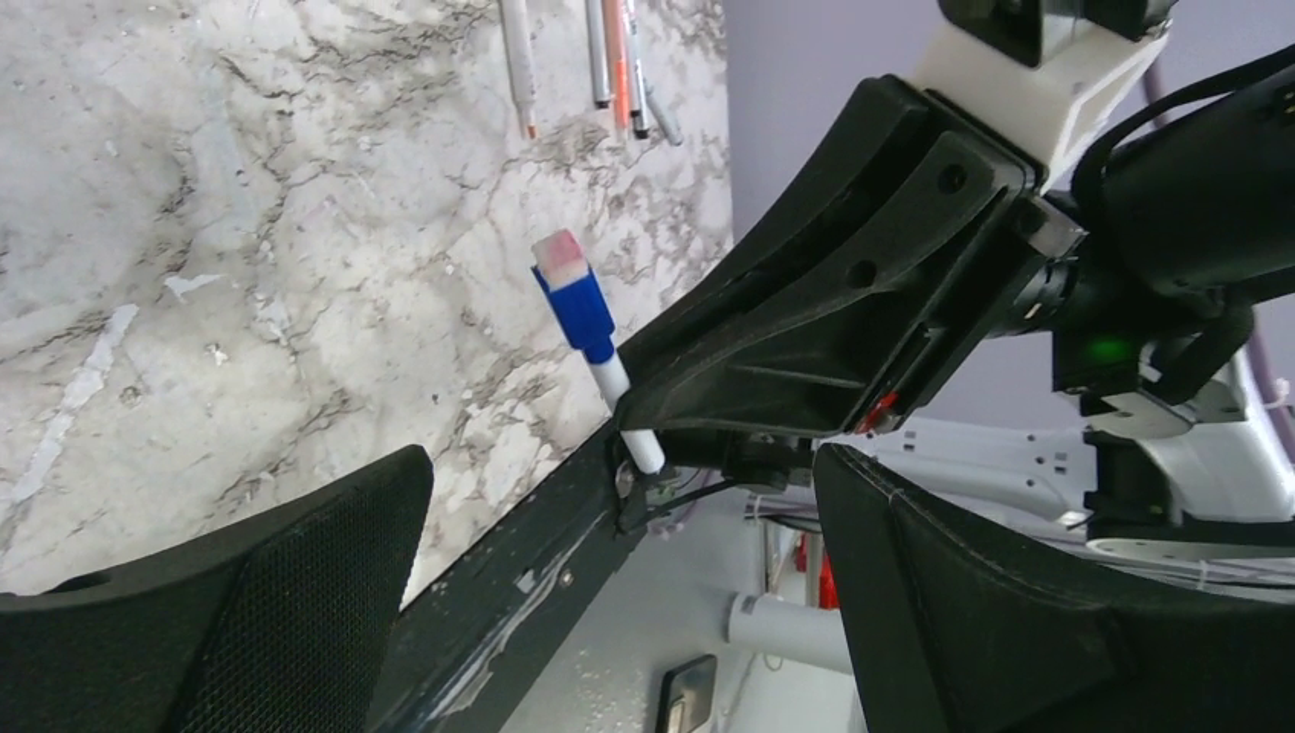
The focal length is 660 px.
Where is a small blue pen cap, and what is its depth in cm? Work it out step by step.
Position in the image: (578, 301)
Endpoints: (558, 320), (603, 297)
Apparent size = √((603 - 558)² + (320 - 297)²) = 51 px
Real size ≈ 1.2 cm
Distance from the camera = focal length × real size / apparent size = 660 × 1.2 / 51 = 15.5 cm
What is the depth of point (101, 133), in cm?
19.4
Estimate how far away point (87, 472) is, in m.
0.197
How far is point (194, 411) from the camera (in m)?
0.225
